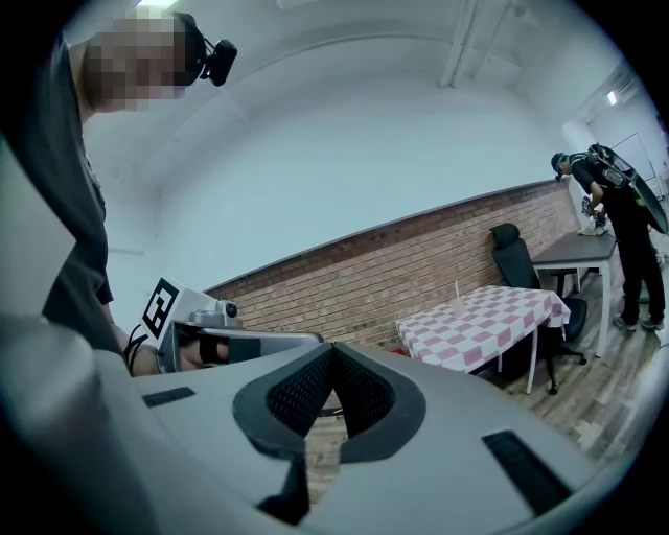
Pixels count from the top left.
- From where this photo was taken, how far away is the point at (405, 302), in centimeters?
- 108.2 centimeters
- Along the viewing direction, how far away is the point at (461, 147), in centimeters?
- 91.3 centimeters
- distance from camera to the point at (398, 207), in centimeters?
- 98.0 centimeters
- Would you say the point at (201, 203) or the point at (356, 122) is farther from the camera?
- the point at (201, 203)
- camera to the point at (351, 331) distance pls
I need it in centimeters.
- 113.2 centimeters
